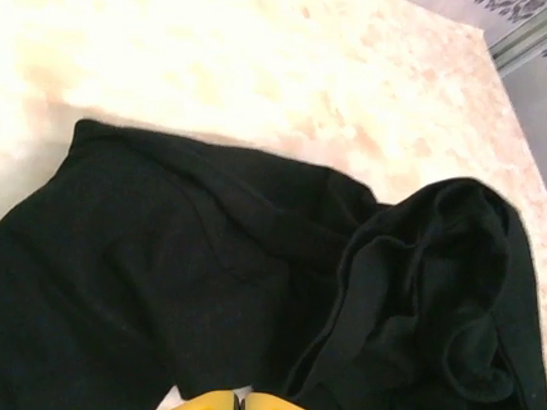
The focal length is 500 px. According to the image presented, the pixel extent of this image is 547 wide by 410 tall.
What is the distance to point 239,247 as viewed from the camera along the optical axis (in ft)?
0.949

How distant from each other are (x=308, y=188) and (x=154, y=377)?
169 mm

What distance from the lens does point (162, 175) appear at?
0.890ft

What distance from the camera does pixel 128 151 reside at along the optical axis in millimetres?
262

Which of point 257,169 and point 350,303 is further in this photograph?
point 257,169

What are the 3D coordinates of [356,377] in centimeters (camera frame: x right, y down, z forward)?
(4.8, 10.1, 28.6)

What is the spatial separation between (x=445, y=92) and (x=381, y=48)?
4.15 inches

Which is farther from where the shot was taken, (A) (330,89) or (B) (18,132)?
(A) (330,89)

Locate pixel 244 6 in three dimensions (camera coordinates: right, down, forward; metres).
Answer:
(-0.026, -0.170, 0.436)

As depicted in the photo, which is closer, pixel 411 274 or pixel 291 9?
pixel 411 274

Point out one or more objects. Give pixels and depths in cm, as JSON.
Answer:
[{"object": "t-shirt", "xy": [194, 273], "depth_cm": 26.3}]

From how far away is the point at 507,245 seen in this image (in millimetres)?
271

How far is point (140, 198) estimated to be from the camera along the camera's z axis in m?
0.257

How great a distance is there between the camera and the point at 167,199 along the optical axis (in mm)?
266

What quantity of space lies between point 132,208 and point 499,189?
0.471 metres

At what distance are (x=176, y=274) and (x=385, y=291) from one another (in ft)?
0.374

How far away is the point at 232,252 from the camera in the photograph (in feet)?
0.935

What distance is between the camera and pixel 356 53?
0.514 meters
